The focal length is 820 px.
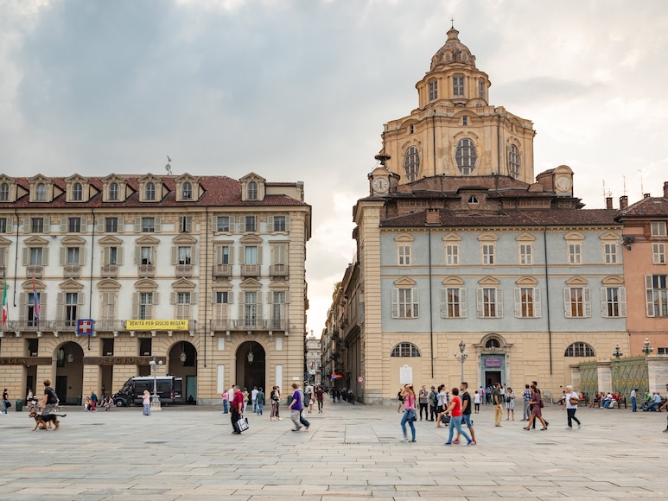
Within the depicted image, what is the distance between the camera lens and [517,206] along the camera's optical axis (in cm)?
6648

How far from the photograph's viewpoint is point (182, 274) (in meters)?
59.1

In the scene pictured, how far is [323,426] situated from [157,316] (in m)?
29.2

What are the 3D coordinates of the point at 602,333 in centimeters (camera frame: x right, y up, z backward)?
(1838, -570, -5608)

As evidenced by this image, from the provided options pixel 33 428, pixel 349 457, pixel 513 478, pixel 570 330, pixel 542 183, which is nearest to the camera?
pixel 513 478

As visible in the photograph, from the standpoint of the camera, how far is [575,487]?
13.5m

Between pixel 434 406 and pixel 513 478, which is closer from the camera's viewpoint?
pixel 513 478

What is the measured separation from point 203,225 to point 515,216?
73.9ft

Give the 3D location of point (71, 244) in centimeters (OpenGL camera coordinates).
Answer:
(-1921, 41, -5986)

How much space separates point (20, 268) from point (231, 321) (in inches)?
632

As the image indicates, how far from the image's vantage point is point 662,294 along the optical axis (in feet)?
186

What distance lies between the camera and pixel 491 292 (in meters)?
56.5

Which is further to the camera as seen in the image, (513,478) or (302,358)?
(302,358)

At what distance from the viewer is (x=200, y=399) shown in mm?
57819

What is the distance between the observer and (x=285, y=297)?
58.8 meters

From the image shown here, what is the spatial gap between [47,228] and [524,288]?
114 feet

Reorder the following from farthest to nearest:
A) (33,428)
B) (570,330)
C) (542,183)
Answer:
(542,183) > (570,330) > (33,428)

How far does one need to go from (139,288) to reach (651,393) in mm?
34738

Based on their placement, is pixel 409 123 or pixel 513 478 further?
pixel 409 123

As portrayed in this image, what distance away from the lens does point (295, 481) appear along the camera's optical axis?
14.3 meters

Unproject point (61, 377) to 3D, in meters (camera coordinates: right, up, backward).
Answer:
(-20.73, -9.71, -62.35)

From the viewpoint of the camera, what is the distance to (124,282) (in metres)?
59.1

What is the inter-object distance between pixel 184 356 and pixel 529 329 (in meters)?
24.9
